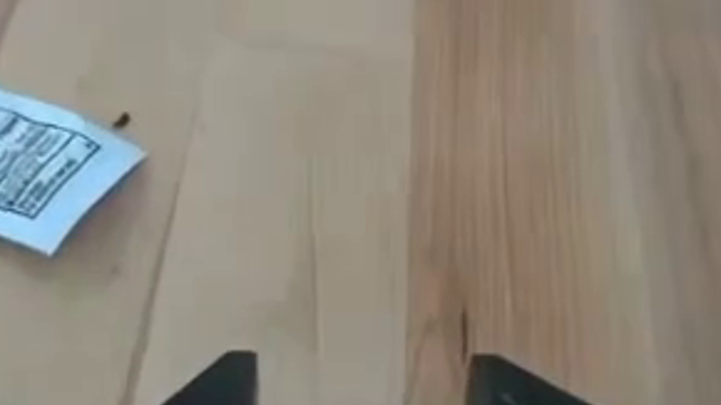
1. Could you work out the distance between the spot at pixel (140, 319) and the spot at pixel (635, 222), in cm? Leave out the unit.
9.2
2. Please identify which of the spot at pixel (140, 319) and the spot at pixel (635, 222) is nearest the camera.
spot at pixel (140, 319)
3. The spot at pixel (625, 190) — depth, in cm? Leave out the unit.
16.0
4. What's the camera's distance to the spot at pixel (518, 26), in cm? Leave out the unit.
18.2
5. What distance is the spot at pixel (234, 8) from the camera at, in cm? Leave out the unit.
17.7
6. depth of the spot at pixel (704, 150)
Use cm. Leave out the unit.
16.8
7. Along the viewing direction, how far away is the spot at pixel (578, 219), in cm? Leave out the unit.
15.4
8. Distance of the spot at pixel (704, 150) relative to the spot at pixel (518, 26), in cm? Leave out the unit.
4.6
